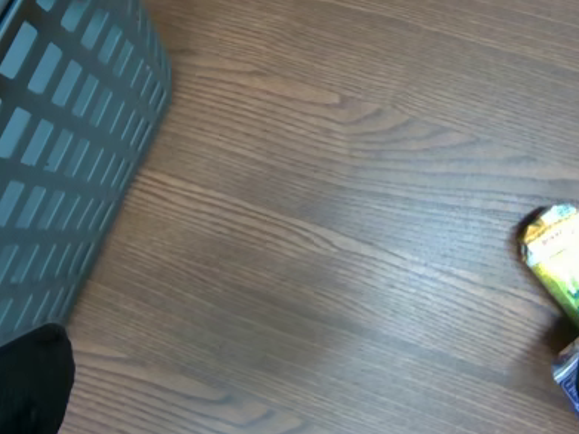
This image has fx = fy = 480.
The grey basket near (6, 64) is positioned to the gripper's left.
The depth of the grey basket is 21.8cm.
